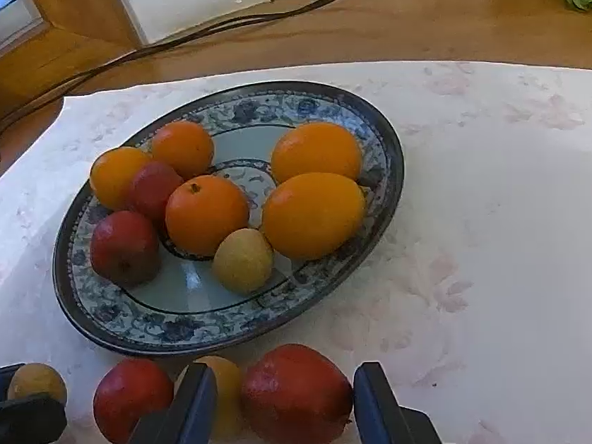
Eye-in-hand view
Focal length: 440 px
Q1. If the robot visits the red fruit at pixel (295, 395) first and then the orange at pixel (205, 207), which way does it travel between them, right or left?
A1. left

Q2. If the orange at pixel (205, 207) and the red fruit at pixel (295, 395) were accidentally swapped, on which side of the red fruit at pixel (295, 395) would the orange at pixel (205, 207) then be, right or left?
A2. right

